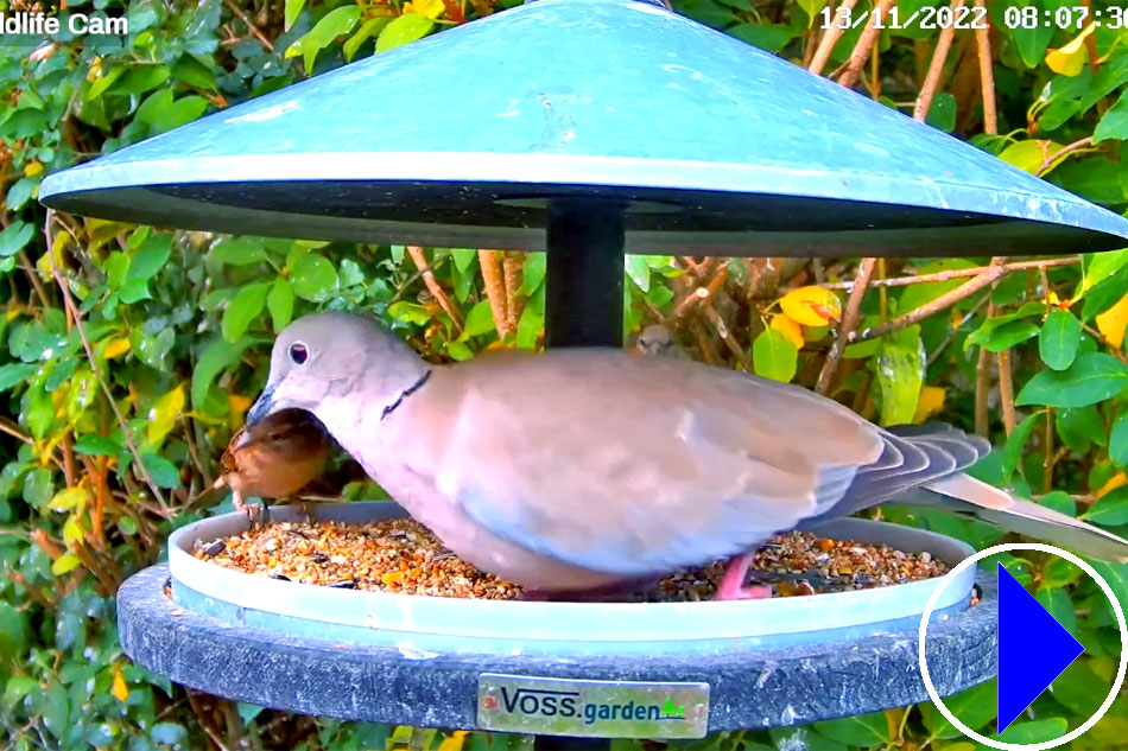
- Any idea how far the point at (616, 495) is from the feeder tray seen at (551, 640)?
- Approximately 7.0 centimeters
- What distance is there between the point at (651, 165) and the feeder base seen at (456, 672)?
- Approximately 17.6 centimeters
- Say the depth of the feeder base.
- Approximately 60.6 centimeters
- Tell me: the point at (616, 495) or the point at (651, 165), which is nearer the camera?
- The point at (651, 165)
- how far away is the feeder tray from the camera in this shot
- Approximately 62.4 centimeters
